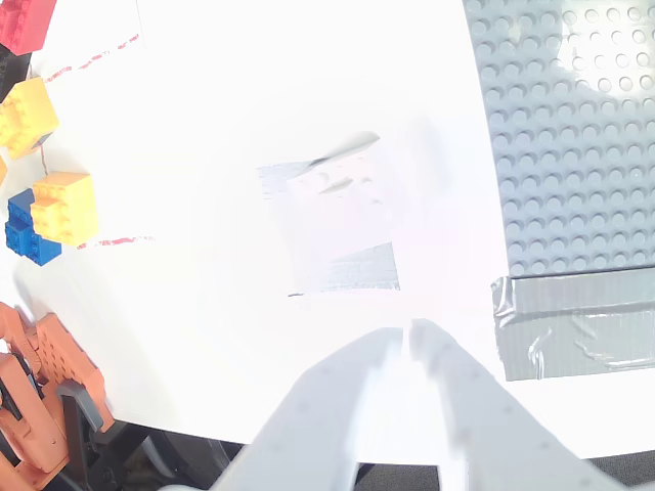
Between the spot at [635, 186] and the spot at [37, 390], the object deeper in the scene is the spot at [37, 390].
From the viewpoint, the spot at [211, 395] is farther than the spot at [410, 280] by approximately 6.3 centimetres.
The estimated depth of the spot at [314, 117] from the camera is 21.0 centimetres.
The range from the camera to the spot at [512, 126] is 18.6 centimetres.
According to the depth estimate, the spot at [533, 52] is 17.3 centimetres from the camera.
